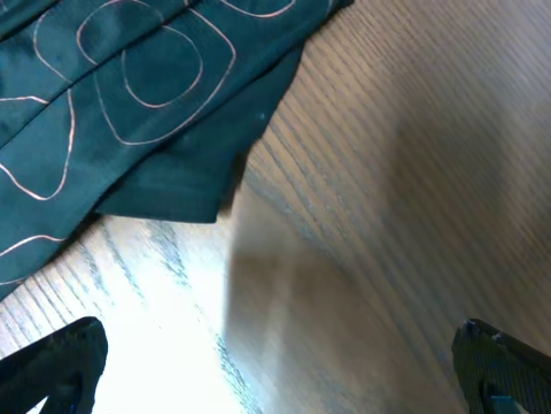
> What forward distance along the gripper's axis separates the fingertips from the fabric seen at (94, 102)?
0.088 metres
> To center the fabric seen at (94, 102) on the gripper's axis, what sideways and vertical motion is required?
left: 0.078 metres, up: 0.043 metres
